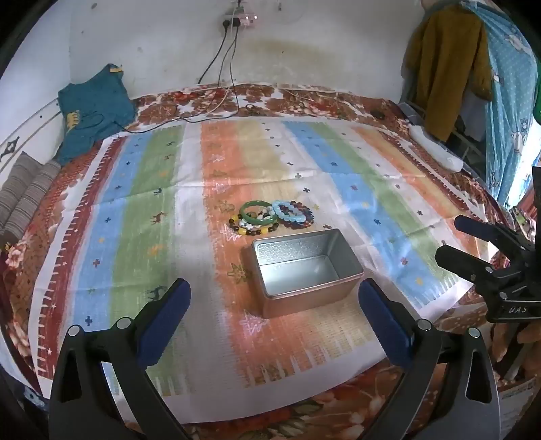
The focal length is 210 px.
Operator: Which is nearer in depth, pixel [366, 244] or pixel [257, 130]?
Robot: pixel [366, 244]
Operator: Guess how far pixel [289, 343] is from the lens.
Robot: 0.243 meters
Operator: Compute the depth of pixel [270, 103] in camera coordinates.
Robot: 0.869 meters
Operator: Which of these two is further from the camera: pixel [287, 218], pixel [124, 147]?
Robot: pixel [124, 147]
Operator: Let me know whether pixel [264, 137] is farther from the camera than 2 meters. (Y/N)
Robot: N
